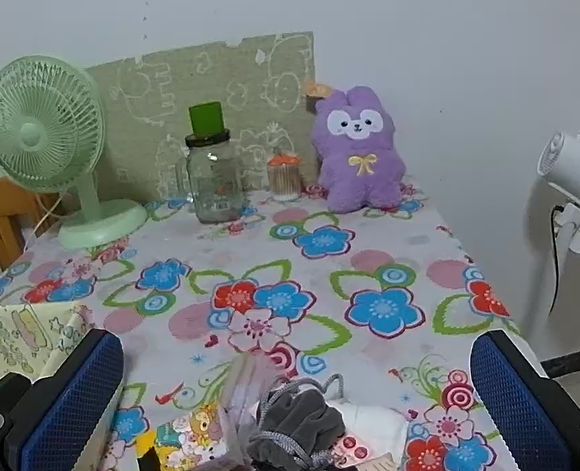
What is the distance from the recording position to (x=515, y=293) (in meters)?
0.911

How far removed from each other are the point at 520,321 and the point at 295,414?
94.1 cm

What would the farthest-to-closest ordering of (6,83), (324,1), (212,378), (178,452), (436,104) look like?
(436,104) > (324,1) > (6,83) > (212,378) > (178,452)

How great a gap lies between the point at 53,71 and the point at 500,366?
2.009 ft

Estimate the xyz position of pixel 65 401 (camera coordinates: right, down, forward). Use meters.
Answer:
(-0.049, 0.037, 0.077)

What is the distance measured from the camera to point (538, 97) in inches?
27.70

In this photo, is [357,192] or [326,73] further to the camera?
[326,73]

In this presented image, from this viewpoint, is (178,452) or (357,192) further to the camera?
(357,192)

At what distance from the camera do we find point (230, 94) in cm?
71.7

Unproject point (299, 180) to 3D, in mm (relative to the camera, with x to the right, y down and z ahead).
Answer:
(17, -95, 719)

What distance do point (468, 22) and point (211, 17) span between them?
47.3 centimetres

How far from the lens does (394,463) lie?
241mm

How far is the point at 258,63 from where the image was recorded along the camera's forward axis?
69.3 centimetres

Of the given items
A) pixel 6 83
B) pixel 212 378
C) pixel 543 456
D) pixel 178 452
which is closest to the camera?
pixel 543 456

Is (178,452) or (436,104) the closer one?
(178,452)

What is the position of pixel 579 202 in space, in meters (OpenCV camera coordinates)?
(0.527, -0.054, 0.622)

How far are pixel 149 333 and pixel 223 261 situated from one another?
157 millimetres

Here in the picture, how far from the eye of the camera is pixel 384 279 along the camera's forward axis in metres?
0.469

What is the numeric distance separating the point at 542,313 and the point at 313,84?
0.827m

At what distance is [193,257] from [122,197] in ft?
1.077

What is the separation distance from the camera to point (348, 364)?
0.356 meters

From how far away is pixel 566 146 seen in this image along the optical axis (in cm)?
58.5

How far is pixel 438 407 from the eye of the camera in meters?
0.294
